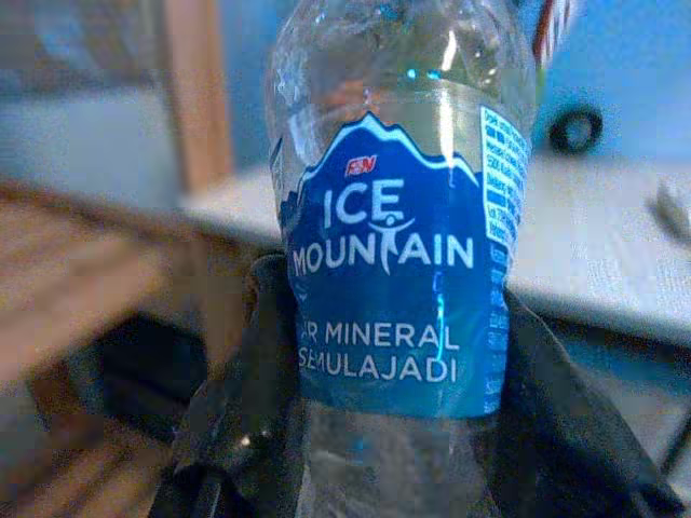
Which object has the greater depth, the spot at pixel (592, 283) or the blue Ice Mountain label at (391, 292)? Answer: The spot at pixel (592, 283)
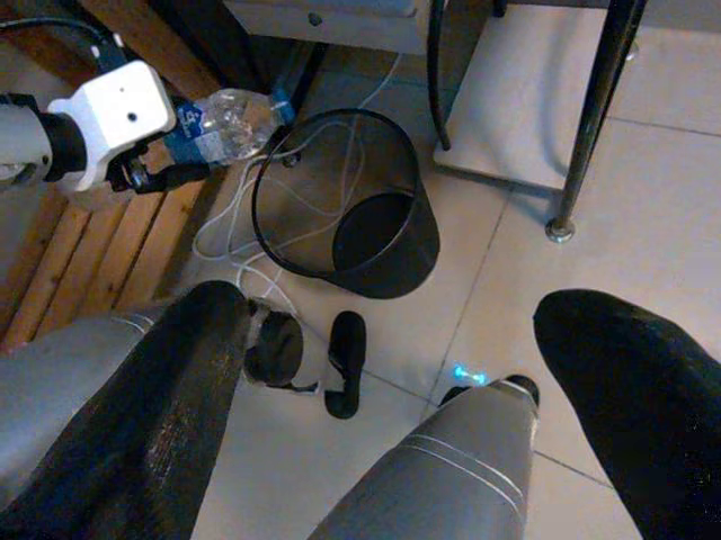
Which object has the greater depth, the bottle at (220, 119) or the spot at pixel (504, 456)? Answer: The bottle at (220, 119)
